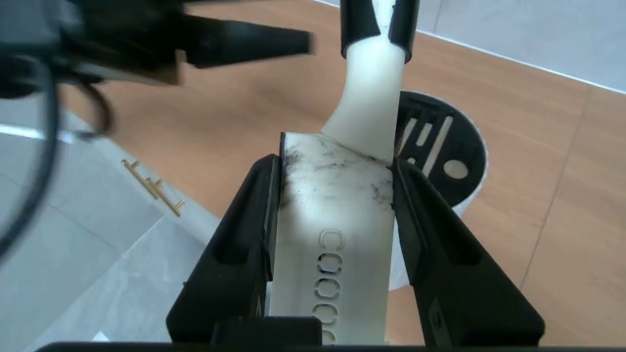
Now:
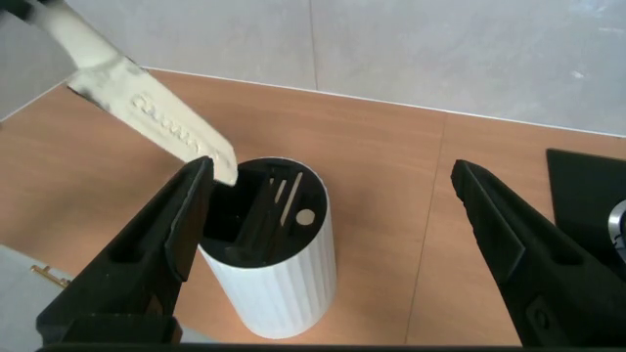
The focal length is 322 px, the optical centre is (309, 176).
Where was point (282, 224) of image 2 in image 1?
[427, 171]
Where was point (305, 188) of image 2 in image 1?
[458, 136]
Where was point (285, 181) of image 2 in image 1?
[430, 124]
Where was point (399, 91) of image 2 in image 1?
[540, 49]
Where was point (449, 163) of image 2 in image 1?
[586, 146]
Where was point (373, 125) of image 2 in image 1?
[495, 85]
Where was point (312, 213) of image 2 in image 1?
[464, 167]
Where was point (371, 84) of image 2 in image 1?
[506, 35]
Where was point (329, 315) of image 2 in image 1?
hidden
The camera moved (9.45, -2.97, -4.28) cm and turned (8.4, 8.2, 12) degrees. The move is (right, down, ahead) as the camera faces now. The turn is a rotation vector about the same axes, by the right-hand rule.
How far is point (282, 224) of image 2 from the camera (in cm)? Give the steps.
Same point in image 1: (427, 171)
Lens distortion: small
Without the rotation = (427, 171) rotated by (-8.4, -8.2, -12) degrees = (379, 198)
Parallax in x = 379 − 282 = 97 px
Pixels from centre = 379 − 309 = 70 px
Depth = (focal length × move right − pixels from centre × move ahead) / parallax = (322 × 9.45 − 70 × (-4.28)) / 97 = (3042.9 − (-299.6)) / 97 = 3342.5 / 97 = 34.5 cm
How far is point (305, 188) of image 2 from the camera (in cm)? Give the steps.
Same point in image 1: (458, 136)
Lens distortion: small
Without the rotation = (458, 136) rotated by (-8.4, -8.2, -12) degrees = (398, 160)
Parallax in x = 398 − 305 = 93 px
Pixels from centre = 398 − 309 = 89 px
Depth = (focal length × move right − pixels from centre × move ahead) / parallax = (322 × 9.45 − 89 × (-4.28)) / 93 = (3042.9 − (-380.92)) / 93 = 3423.82 / 93 = 36.8 cm
